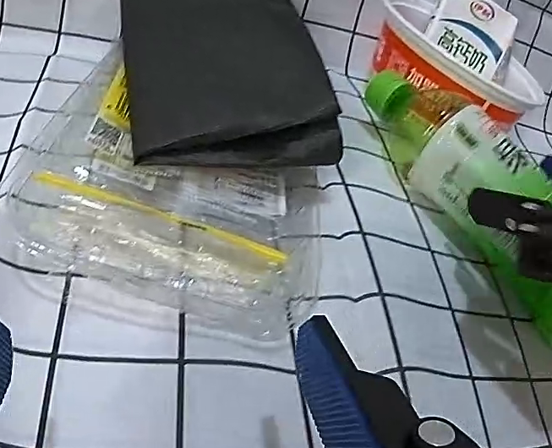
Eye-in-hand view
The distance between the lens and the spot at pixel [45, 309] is 7.5 inches.
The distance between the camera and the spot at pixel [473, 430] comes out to 8.3 inches.
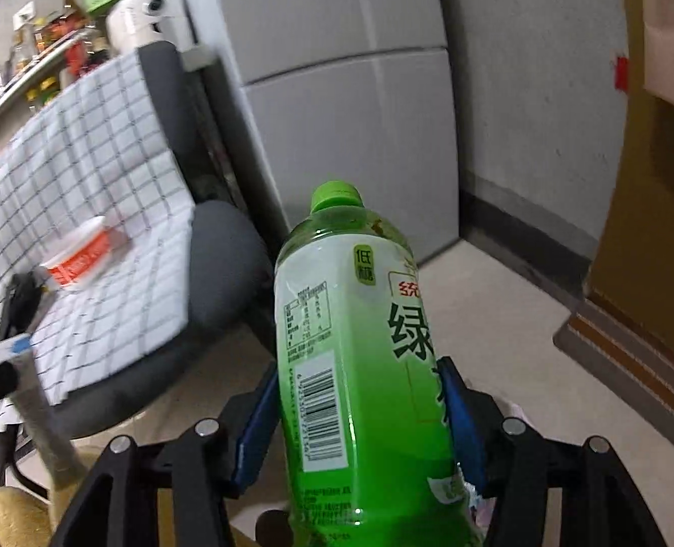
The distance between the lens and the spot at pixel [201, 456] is 2.5 inches.
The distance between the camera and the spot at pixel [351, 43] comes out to 19.2 inches.
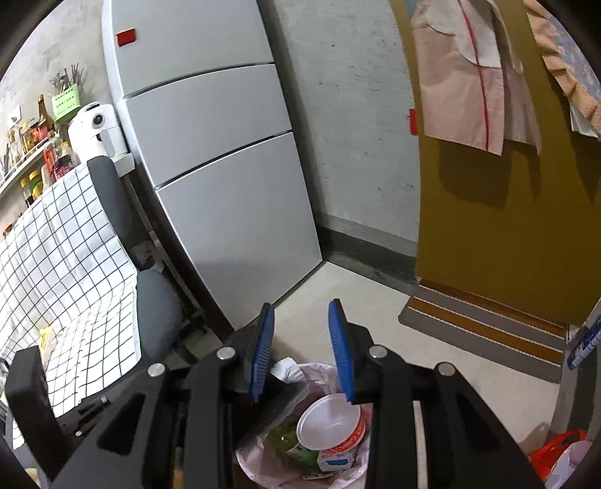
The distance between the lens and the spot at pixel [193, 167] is 21.8 inches.
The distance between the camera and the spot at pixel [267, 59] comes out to 22.2 inches.
